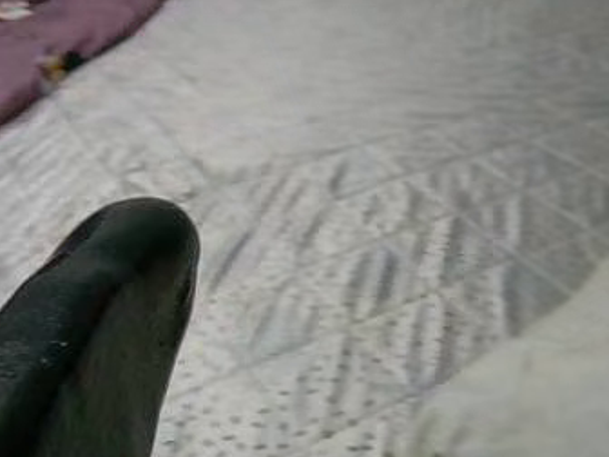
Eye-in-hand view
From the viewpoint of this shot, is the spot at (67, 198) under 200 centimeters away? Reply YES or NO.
YES

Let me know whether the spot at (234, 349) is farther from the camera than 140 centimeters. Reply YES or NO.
NO

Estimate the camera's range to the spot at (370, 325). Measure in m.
roughly 0.67 meters

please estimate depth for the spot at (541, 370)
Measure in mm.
roughly 437 millimeters

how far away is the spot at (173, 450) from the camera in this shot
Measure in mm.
roughly 572 millimeters

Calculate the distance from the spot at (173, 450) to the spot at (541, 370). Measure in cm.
roughly 29 centimeters

